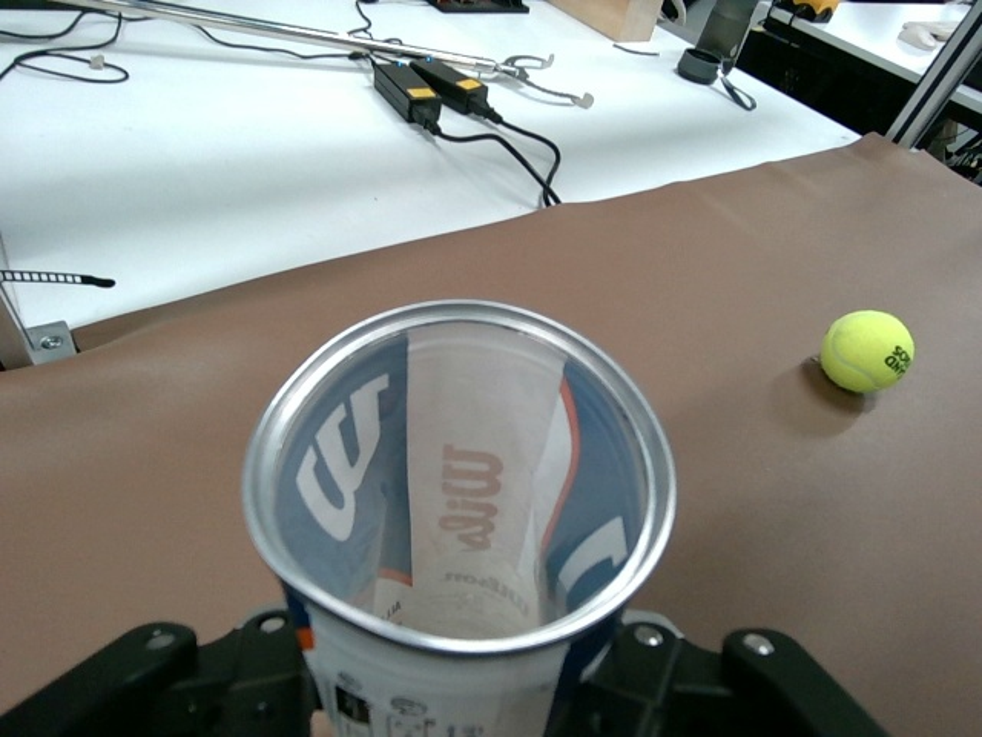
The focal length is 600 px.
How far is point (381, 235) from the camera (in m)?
0.544
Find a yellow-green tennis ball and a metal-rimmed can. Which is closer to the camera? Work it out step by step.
Yellow-green tennis ball: at (867, 346), depth ≈ 46.1 cm
Metal-rimmed can: at (458, 479), depth ≈ 15.9 cm
Comparison: 15.9 < 46.1
Closer: metal-rimmed can
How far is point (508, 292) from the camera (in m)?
0.501
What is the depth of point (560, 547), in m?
0.157
